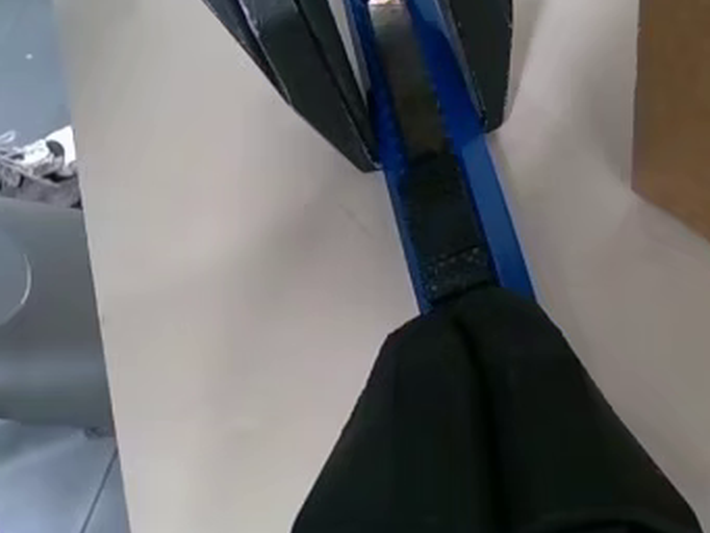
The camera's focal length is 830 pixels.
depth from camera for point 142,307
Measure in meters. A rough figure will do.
0.13 m
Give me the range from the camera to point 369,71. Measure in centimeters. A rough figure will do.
12 cm
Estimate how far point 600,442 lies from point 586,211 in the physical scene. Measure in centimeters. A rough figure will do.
5 cm
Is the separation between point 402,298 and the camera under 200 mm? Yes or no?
Yes
